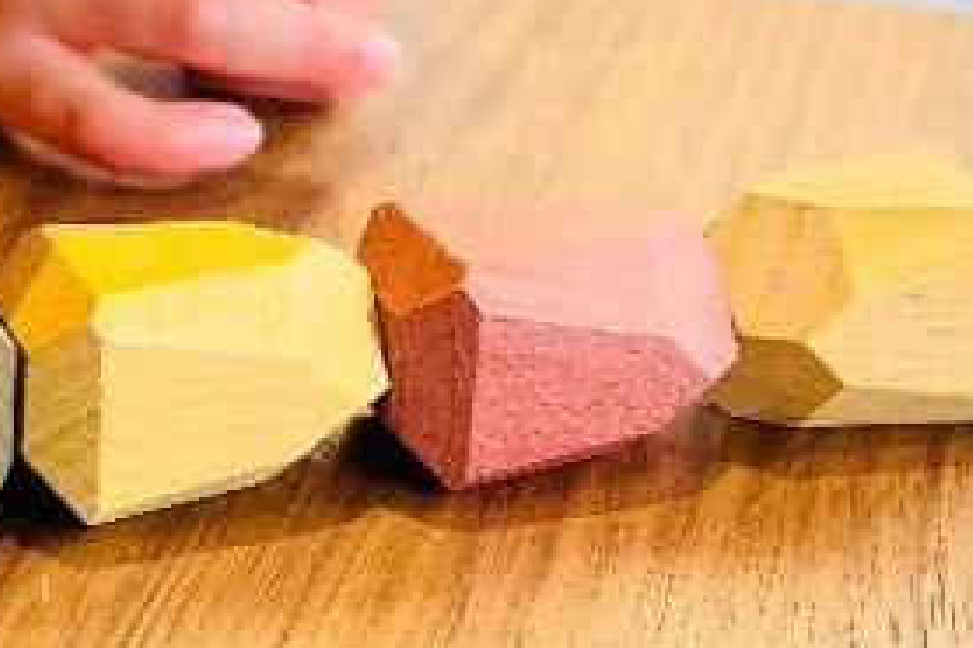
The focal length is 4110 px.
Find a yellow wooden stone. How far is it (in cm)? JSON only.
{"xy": [183, 359], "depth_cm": 51.6}
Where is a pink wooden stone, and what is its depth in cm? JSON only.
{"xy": [540, 331], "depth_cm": 52.8}
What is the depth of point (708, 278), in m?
0.549
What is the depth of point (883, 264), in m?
0.549
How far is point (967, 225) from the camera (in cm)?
55.3
